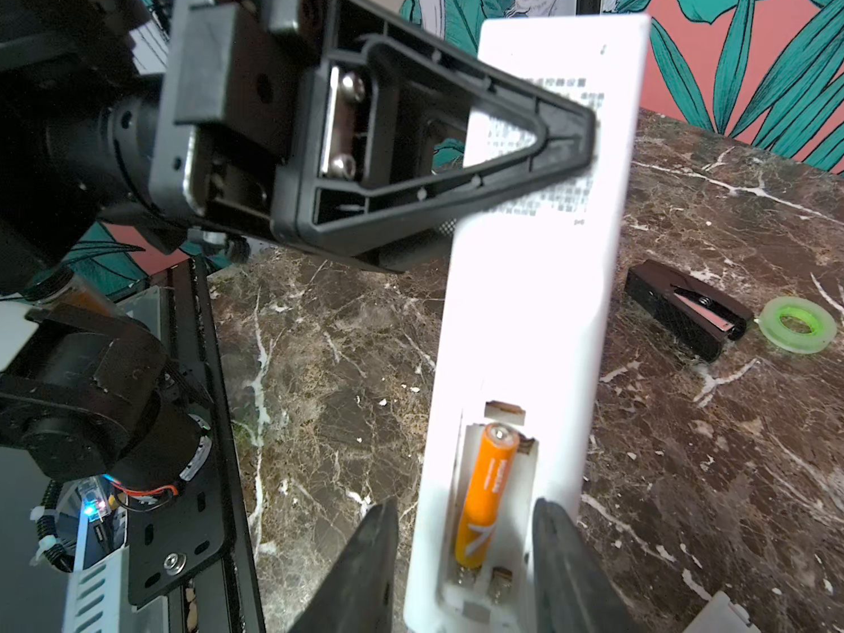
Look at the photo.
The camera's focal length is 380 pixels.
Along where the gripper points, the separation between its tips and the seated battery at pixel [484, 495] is 11 mm.
